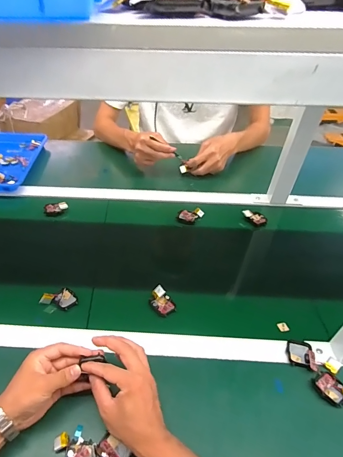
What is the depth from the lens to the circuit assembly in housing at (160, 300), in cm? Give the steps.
Edges: (155, 287), (173, 312)
Real size across the line of sight ≈ 5.7 cm
Apparent size = √((173 − 155)² + (312 − 287)²) = 31 px
Focal length ≈ 320 px
Depth = focal length × real size ÷ apparent size = 320 × 5.7 ÷ 31 = 58.8 cm
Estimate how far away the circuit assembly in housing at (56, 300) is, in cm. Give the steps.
Edges: (39, 304), (75, 294)
Real size across the line of sight ≈ 6.8 cm
Apparent size = √((75 − 39)² + (304 − 294)²) = 37 px
Depth = focal length × real size ÷ apparent size = 320 × 6.8 ÷ 37 = 58.8 cm
